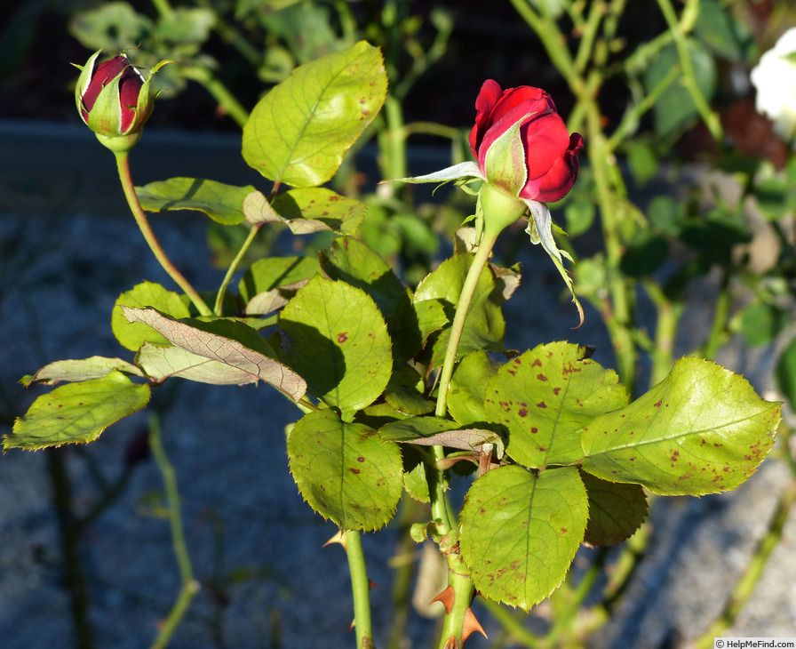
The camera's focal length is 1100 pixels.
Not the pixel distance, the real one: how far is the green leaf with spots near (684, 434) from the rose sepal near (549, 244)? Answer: 7.5 cm.
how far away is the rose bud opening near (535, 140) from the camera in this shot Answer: 31.7 cm.
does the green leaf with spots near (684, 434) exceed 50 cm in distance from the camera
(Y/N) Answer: N.
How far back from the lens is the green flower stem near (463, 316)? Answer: 32.9 cm.
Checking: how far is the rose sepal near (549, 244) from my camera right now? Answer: 32.2 cm.
